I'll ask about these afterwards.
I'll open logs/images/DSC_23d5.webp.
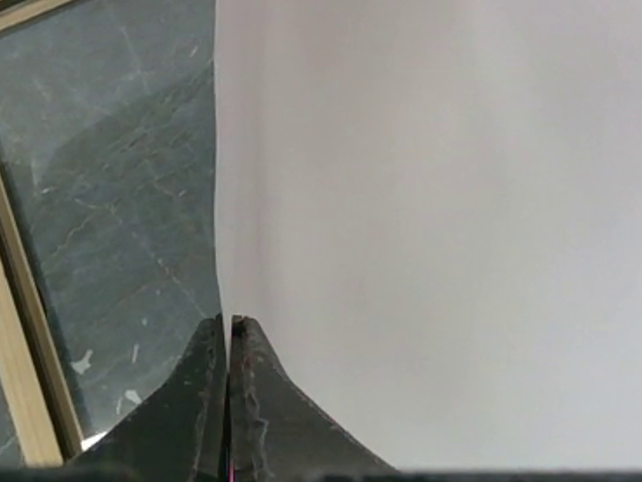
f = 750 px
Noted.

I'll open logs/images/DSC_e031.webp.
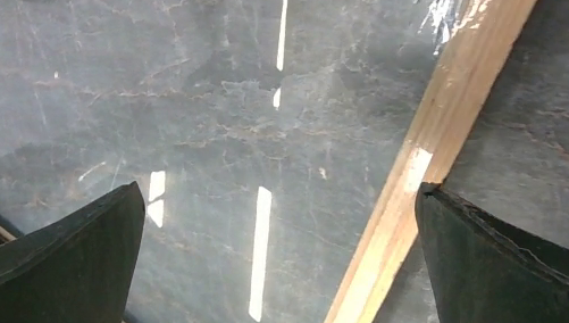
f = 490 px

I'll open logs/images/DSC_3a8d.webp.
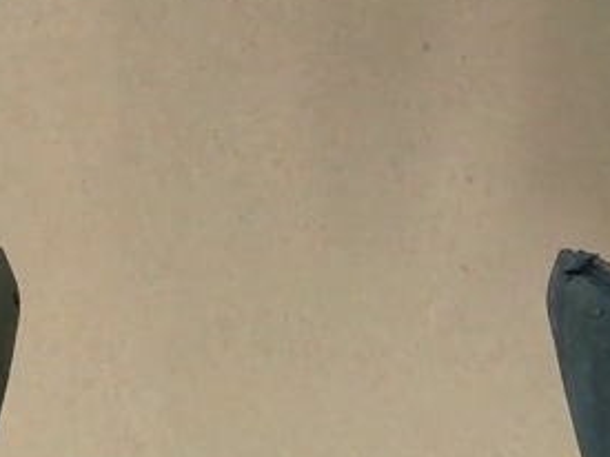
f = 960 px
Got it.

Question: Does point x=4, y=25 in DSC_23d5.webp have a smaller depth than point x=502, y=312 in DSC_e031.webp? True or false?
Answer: false

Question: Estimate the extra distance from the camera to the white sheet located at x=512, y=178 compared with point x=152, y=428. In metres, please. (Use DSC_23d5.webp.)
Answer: 0.194 m

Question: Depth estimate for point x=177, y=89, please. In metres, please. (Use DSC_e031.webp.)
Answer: 0.235 m

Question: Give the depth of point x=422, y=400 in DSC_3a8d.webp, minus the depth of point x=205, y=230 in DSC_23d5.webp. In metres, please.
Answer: -0.049 m

